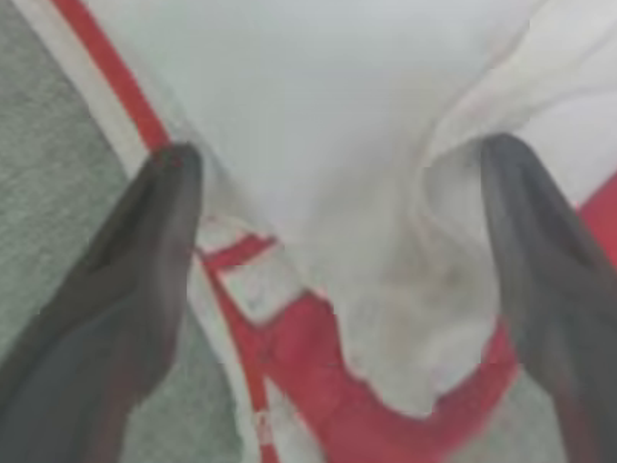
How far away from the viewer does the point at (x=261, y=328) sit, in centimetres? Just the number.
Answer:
13
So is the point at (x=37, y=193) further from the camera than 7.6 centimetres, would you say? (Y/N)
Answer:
Y.
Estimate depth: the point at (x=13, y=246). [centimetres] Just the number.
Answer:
12
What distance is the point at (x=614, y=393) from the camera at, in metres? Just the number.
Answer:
0.07
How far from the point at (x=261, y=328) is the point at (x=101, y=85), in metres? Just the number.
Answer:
0.05
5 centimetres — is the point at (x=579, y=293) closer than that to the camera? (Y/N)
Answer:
N.
